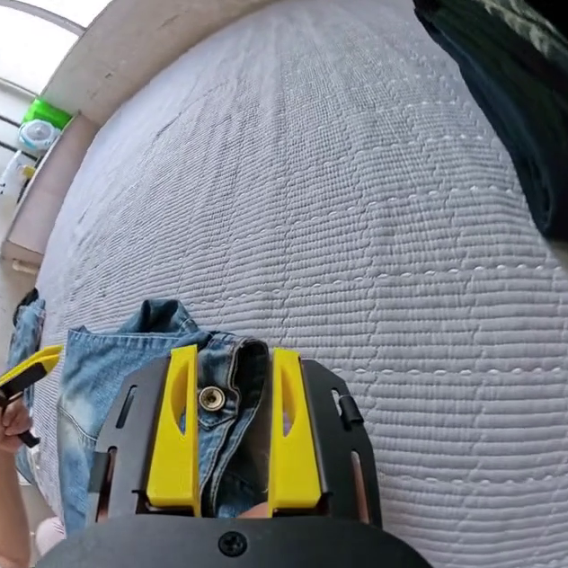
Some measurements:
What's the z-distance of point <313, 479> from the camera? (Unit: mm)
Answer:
Roughly 55 millimeters from the viewpoint.
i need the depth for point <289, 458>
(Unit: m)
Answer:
That's 0.060 meters.
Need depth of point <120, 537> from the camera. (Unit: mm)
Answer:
Estimated at 26 millimeters.
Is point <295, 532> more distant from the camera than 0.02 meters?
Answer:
Yes
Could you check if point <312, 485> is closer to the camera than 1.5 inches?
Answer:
No
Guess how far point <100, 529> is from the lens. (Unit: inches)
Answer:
Close to 1.0 inches.
